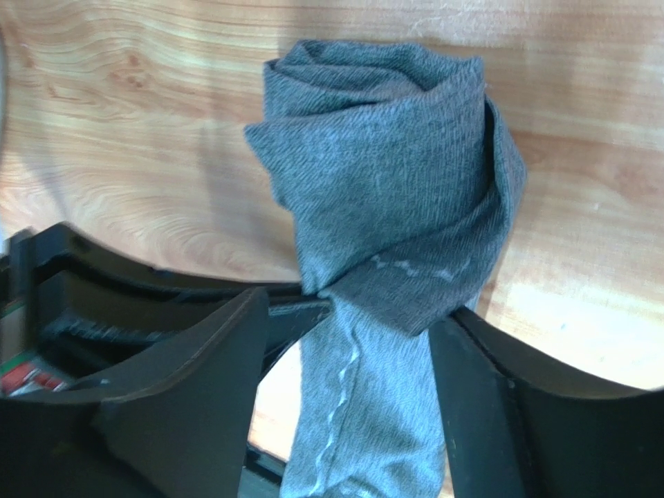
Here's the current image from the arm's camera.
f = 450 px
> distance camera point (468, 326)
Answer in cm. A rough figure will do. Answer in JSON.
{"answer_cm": 11}
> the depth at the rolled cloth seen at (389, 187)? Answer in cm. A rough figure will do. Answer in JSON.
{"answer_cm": 15}
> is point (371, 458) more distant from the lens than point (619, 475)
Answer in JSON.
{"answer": true}
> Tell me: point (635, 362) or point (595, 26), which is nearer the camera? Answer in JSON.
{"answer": "point (595, 26)"}
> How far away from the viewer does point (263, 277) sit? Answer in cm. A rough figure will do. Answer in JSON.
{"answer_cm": 25}
